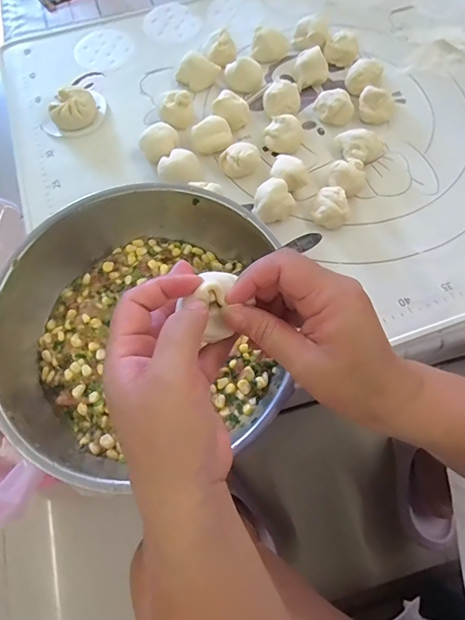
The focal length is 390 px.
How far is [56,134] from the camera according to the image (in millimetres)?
500

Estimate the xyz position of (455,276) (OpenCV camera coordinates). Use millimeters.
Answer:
(243, -37, 422)

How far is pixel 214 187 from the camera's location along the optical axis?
17.30 inches

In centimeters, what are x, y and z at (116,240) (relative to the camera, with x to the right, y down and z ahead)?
(-14.1, -8.4, 47.0)

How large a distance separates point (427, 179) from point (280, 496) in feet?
2.02

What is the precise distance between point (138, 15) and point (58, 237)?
39.8cm

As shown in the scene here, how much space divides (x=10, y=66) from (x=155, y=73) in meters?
0.21

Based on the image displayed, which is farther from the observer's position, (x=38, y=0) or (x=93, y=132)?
(x=38, y=0)

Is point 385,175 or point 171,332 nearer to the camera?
point 171,332

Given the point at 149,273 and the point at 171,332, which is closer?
the point at 171,332

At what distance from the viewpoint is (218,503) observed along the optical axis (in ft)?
0.66

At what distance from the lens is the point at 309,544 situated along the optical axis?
28.37 inches

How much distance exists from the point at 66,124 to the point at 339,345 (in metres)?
0.47

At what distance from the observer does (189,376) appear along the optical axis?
0.19 meters

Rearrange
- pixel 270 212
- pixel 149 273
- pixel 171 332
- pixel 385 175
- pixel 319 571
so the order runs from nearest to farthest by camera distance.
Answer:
pixel 171 332
pixel 149 273
pixel 270 212
pixel 385 175
pixel 319 571

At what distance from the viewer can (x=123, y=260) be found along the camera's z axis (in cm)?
40.6

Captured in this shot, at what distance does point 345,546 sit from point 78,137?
0.81 m

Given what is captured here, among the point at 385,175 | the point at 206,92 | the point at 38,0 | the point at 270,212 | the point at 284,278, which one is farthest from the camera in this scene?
the point at 38,0

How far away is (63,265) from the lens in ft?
1.49

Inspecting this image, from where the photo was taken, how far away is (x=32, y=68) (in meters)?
0.55

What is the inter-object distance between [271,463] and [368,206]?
21.72 inches

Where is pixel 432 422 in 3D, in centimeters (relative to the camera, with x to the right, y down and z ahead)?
(11.2, 6.3, 21.7)

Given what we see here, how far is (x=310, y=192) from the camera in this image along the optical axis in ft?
1.51
